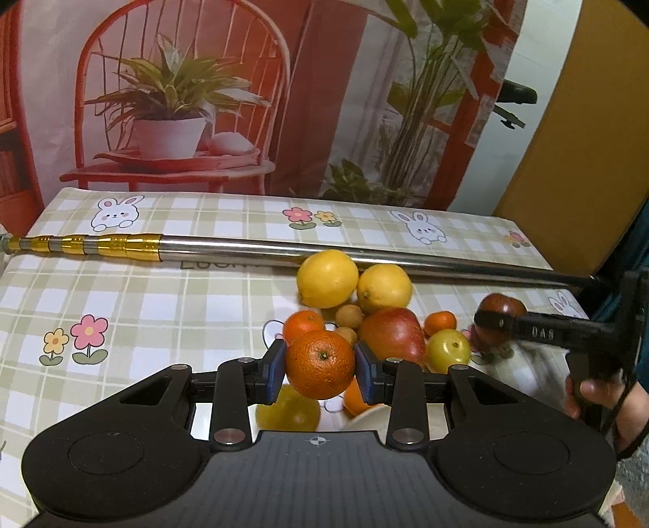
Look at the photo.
If the yellow-green fruit at (327, 277) rolls and bumps the green apple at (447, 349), does the green apple get pushed right or left as the camera sees it?
Right
Switching this landscape shot to portrait by rotating it 90 degrees to the left, is the yellow-green fruit at (327, 277) above or below the green apple?
Below
